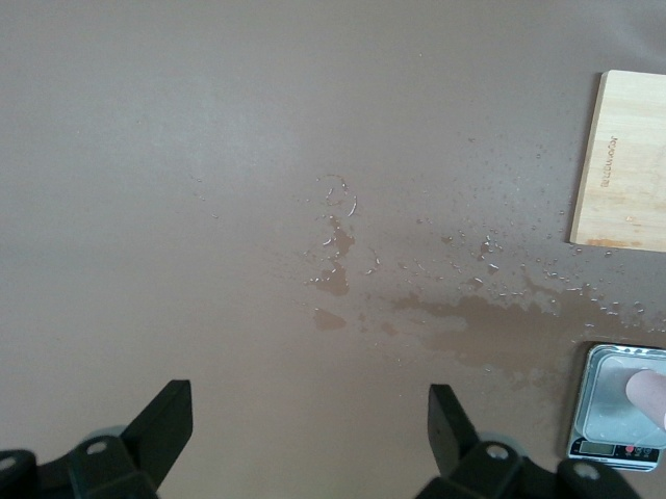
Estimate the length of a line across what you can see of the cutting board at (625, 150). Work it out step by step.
True size: about 23.7 cm
Edges: (617, 246), (633, 73)
Apparent size = sqrt((633 - 617)^2 + (246 - 73)^2) = 174 px
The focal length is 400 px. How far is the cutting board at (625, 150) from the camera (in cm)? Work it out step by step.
Depth = focal length * true size / apparent size = 400 * 23.7 / 174 = 54.5 cm
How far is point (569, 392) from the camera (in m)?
0.635
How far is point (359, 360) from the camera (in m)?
0.625
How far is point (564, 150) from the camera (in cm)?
57.1
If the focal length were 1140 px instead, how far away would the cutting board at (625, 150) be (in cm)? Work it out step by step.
Depth = focal length * true size / apparent size = 1140 * 23.7 / 174 = 155.3 cm
